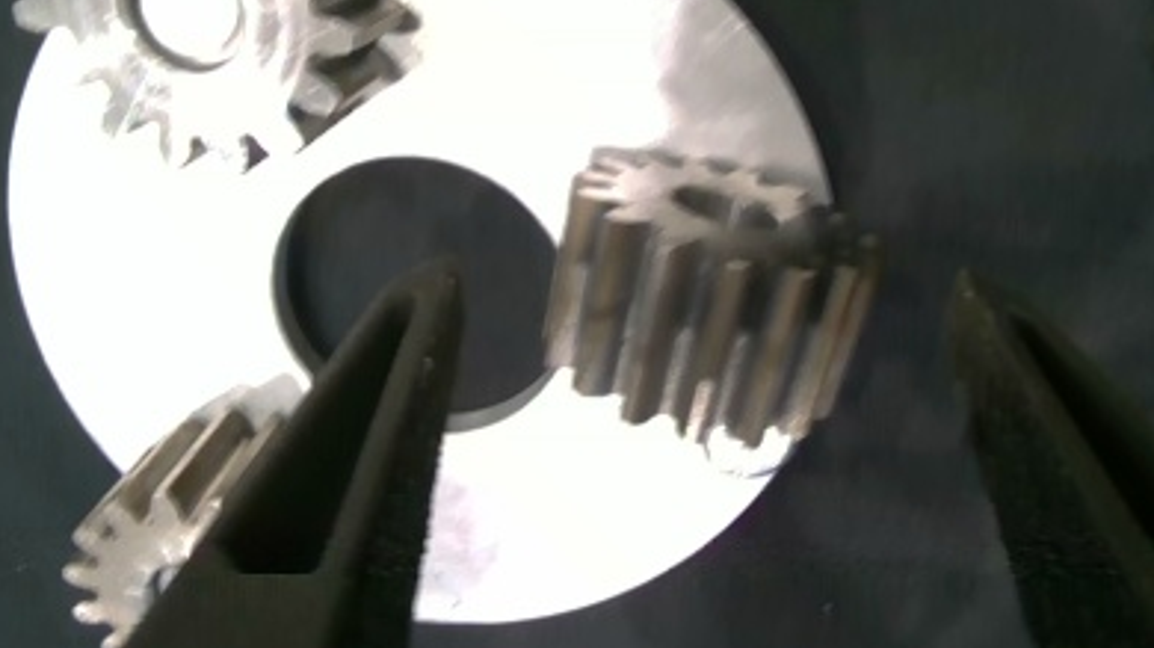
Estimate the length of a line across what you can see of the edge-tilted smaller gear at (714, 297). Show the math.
Physical size: about 4.0 cm
Edge pixels: (550, 283), (868, 312)
Size in the image = sqrt((868 - 550)^2 + (312 - 283)^2) = 319 px
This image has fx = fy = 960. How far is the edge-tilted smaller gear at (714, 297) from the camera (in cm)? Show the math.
Depth = focal length * physical size / size in the image = 960 * 4.0 / 319 = 12.0 cm
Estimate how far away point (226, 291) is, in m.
0.16
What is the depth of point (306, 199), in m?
0.16
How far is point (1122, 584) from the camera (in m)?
0.08
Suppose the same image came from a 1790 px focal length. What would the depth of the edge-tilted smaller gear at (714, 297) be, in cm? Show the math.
Depth = focal length * physical size / size in the image = 1790 * 4.0 / 319 = 22.4 cm
